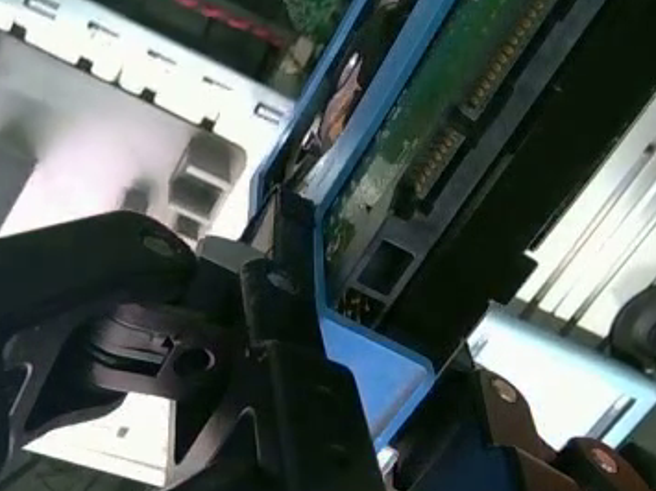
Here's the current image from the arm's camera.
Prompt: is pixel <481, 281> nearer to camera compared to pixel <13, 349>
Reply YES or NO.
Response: NO

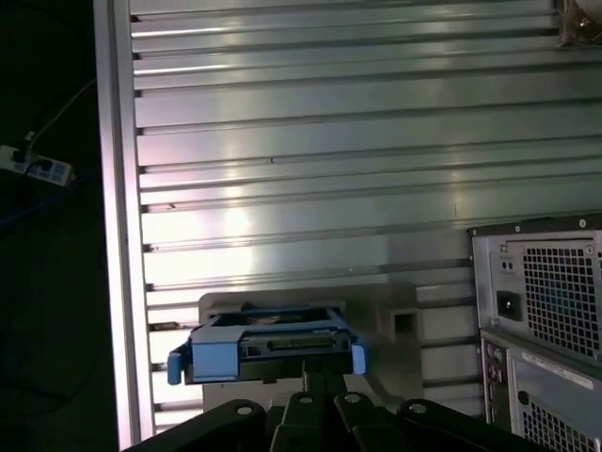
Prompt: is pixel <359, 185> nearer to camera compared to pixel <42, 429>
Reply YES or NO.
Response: YES

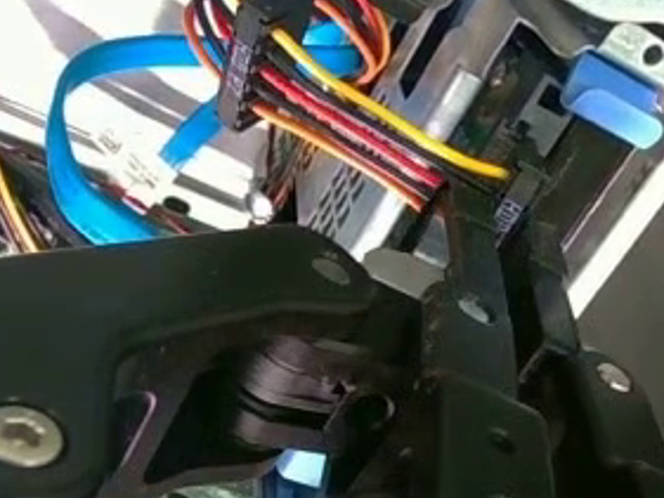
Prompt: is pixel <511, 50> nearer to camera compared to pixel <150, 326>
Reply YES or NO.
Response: NO

